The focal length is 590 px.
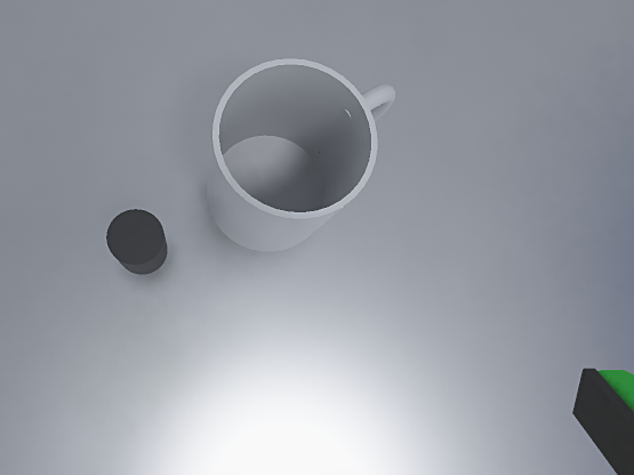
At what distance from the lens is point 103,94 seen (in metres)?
0.37

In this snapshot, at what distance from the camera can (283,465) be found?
0.36 metres

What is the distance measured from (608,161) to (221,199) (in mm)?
294

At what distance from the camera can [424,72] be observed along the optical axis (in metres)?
0.42

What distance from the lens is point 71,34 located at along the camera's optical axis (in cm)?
37.3

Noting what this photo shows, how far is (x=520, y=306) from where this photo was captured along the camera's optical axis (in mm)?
407

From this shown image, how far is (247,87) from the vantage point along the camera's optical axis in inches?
11.47

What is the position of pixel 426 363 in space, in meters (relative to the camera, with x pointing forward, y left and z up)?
(0.387, -0.070, -0.081)

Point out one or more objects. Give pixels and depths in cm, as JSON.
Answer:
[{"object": "cylinder", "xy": [137, 241], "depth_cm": 31.1}, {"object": "mug", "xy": [289, 151], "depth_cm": 38.7}]

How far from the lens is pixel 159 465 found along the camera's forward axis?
0.34 m

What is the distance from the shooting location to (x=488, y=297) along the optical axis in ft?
1.32

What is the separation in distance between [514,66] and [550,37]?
0.04m

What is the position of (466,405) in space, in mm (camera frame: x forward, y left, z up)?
(387, -95, -108)
